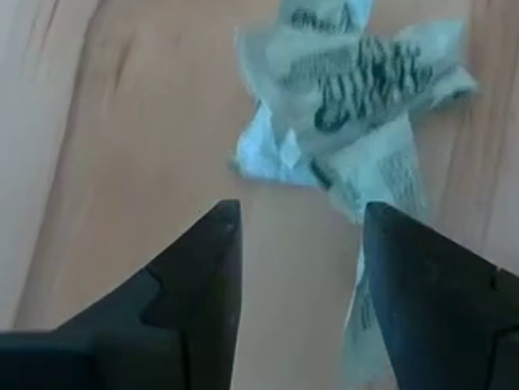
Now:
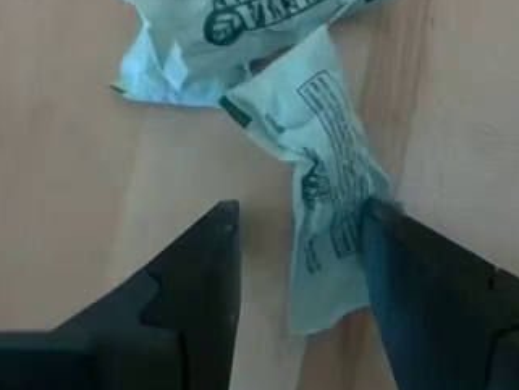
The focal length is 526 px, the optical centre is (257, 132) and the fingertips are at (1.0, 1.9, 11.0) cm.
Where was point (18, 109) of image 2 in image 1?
[147, 177]
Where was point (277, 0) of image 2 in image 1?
[376, 96]
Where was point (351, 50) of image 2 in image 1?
[436, 140]
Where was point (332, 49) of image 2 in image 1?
[410, 133]
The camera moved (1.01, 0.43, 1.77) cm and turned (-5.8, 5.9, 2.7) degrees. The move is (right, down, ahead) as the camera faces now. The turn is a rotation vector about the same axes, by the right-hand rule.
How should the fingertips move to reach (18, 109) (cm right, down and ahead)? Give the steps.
Match in image 1: (147, 177)
Lens distortion: small
Corrected for the turn = (147, 177) rotated by (5.8, -5.9, -2.7) degrees = (91, 131)
Disparity in x = 91 - 18 = 73 px
Pixels from centre = 91 - 257 = -166 px
Depth = (focal length * move right - pixels from centre * move ahead) / disparity = (526 * 1.01 - (-166) * 1.77) / 73 = (531.26 - (-293.82)) / 73 = 825.08 / 73 = 11.3 cm
Right of the camera = (x - centre x) * depth / focal length = (18 - 257) * 11.3 / 526 = -5.1 cm
Down from the camera = (y - centre y) * depth / focal length = (109 - 132) * 11.3 / 526 = -0.5 cm
From the fingertips = (right, down, depth) - fingertips = (-5.1, -0.5, 11.3) - (1.0, 1.9, 11.0) = (-6.1, -2.4, 0.3) cm
Between the fingers? no
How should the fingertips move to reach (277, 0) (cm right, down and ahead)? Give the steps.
Match in image 1: (376, 96)
Lens distortion: small
Corrected for the turn = (376, 96) rotated by (5.8, -5.9, -2.7) degrees = (318, 39)
Disparity in x = 318 - 277 = 41 px
Pixels from centre = 318 - 257 = 61 px
Depth = (focal length * move right - pixels from centre * move ahead) / disparity = (526 * 1.01 - 61 * 1.77) / 41 = (531.26 - 107.97) / 41 = 423.29 / 41 = 10.3 cm
Right of the camera = (x - centre x) * depth / focal length = (277 - 257) * 10.3 / 526 = 0.4 cm
Down from the camera = (y - centre y) * depth / focal length = (0 - 132) * 10.3 / 526 = -2.6 cm
From the fingertips = (right, down, depth) - fingertips = (0.4, -2.6, 10.3) - (1.0, 1.9, 11.0) = (-0.6, -4.5, -0.7) cm
Between the fingers? no
